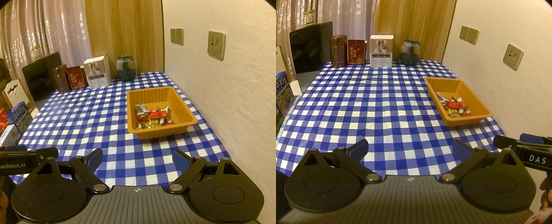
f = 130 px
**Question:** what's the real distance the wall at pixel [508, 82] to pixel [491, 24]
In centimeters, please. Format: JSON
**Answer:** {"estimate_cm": 30.1}

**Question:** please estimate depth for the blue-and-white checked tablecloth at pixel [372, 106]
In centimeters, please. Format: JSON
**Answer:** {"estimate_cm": 47.3}

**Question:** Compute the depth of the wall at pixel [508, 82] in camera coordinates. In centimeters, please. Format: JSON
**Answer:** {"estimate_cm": 41.7}

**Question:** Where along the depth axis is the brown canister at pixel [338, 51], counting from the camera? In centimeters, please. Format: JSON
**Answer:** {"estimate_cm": 62.4}

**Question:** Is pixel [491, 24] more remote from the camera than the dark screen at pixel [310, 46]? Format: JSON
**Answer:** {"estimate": false}

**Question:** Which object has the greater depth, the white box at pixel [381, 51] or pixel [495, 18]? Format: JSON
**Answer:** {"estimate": "white box at pixel [381, 51]"}

